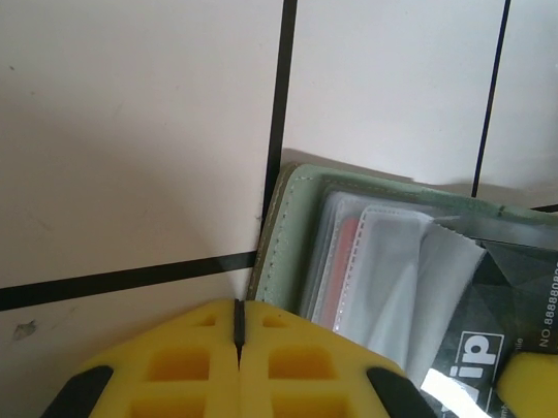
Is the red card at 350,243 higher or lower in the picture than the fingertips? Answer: higher
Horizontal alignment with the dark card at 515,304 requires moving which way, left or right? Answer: right
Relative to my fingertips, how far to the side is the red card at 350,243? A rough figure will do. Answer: right: 1 inch
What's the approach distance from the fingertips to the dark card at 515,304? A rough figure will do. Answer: around 1 inch
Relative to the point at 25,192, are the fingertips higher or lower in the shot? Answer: lower
